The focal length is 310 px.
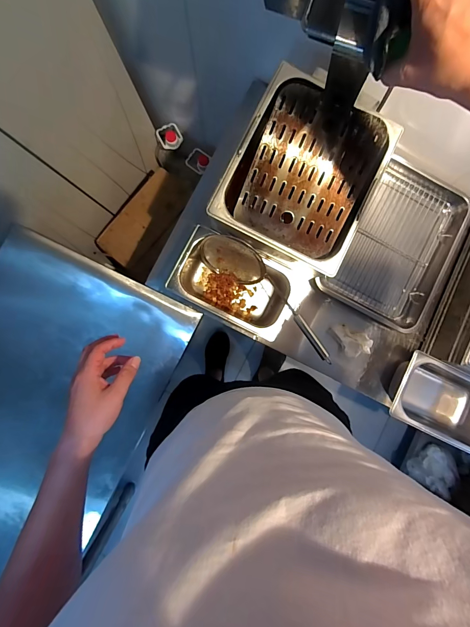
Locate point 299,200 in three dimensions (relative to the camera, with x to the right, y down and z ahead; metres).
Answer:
(0.125, -0.217, 0.560)

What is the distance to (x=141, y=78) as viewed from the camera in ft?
3.569

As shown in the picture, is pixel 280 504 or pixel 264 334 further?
pixel 264 334

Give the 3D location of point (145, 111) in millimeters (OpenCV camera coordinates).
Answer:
(-344, -797, 1170)

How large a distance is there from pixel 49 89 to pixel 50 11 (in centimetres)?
15.8

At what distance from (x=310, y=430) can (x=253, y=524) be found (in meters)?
0.136

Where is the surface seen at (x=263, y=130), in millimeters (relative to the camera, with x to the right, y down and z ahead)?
(54, -340, 539)

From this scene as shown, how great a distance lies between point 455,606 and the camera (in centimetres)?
16.9

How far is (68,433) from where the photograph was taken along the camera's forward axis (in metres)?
0.436

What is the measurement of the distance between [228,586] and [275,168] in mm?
568

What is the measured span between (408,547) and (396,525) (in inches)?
0.52

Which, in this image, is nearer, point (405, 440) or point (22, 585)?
point (22, 585)

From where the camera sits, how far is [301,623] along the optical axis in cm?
18.3

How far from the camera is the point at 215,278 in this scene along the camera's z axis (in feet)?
2.473

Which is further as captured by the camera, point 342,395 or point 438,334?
point 342,395

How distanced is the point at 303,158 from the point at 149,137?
3.201 ft

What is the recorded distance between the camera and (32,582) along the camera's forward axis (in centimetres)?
38.7

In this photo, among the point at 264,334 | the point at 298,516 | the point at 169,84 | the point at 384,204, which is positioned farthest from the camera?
the point at 169,84

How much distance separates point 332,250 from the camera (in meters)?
0.577

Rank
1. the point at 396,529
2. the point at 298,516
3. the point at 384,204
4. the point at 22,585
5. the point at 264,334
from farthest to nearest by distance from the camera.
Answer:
the point at 384,204 > the point at 264,334 > the point at 22,585 > the point at 298,516 > the point at 396,529

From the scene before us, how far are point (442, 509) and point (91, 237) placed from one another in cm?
126.4

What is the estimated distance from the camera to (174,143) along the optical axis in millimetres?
1229

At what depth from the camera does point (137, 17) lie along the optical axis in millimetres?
829
